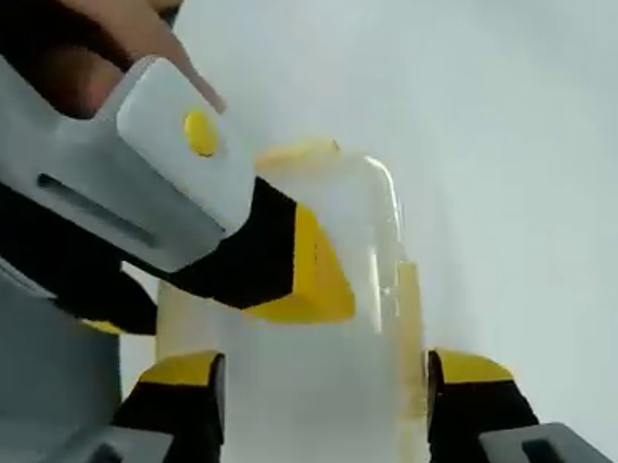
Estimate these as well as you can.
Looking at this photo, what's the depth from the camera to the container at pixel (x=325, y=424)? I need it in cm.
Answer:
18.2
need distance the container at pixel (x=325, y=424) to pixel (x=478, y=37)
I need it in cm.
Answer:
32.7
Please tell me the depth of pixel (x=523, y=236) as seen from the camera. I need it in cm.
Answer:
18.3
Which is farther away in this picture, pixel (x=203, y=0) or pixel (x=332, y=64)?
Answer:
pixel (x=203, y=0)
